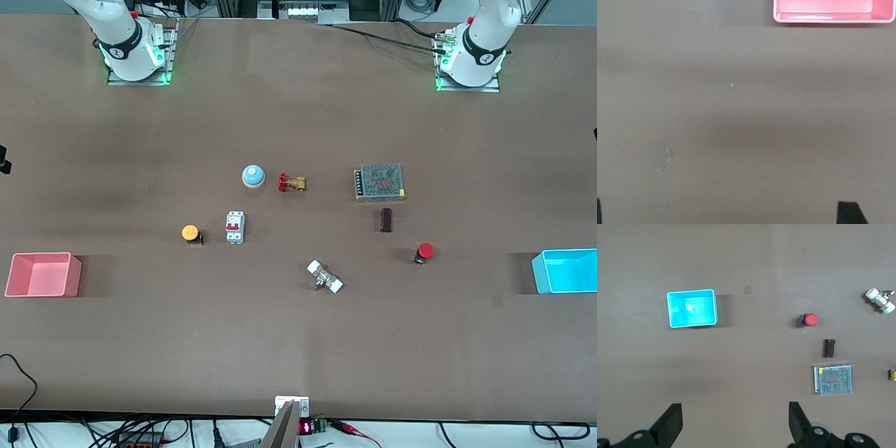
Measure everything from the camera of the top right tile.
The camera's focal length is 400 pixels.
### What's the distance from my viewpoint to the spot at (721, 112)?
57.2 cm

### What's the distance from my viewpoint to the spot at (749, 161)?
59.0 cm

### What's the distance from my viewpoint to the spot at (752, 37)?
54.2 cm

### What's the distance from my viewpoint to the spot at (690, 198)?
60.9 cm

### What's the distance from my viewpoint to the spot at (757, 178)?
59.7 cm

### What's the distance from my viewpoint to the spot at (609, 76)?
56.3 cm

